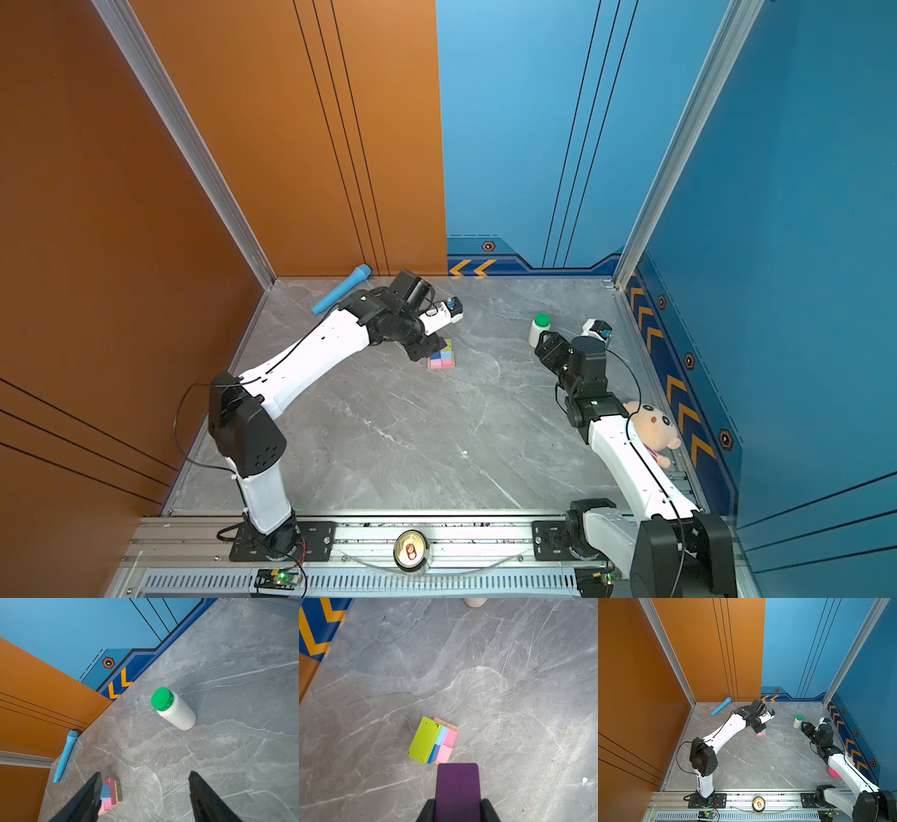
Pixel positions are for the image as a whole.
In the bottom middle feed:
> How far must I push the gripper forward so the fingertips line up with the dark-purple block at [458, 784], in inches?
Looks like 0.3 inches.
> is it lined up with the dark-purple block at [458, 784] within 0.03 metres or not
Yep
